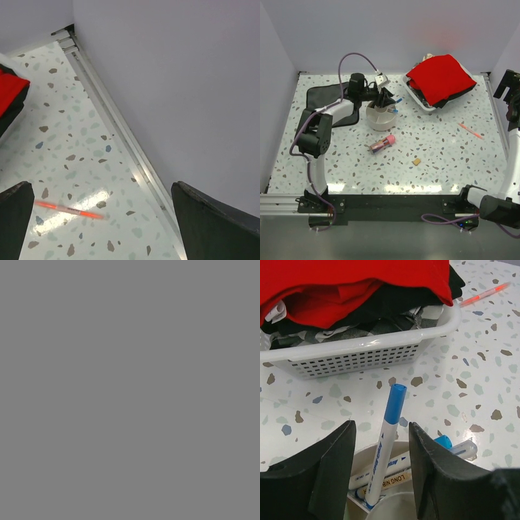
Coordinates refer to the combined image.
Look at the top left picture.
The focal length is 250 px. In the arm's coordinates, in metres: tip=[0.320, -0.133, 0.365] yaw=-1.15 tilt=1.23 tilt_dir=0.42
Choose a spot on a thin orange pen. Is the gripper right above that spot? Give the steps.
Thin orange pen: pixel (70, 210)
Where the gripper would land: (100, 228)
Gap right in the picture ≈ -0.058 m
Gap up in the picture ≈ 0.032 m
Picture right, in the arm's axes = (cos(yaw), sin(yaw)) = (cos(-1.15), sin(-1.15)) = (0.408, -0.913)
Picture up, in the arm's axes = (-sin(yaw), cos(yaw)) = (0.913, 0.408)
Move = gap right * picture right + gap up * picture up = -0.058 * (0.408, -0.913) + 0.032 * (0.913, 0.408) = (0.006, 0.066) m
New position = tip + move = (0.320, -0.133) + (0.006, 0.066) = (0.326, -0.067) m
Distance to move = sqrt(0.006^2 + 0.066^2) = 0.066 m
Lined up (within 0.02 m)? 0.066 >= 0.02, so no
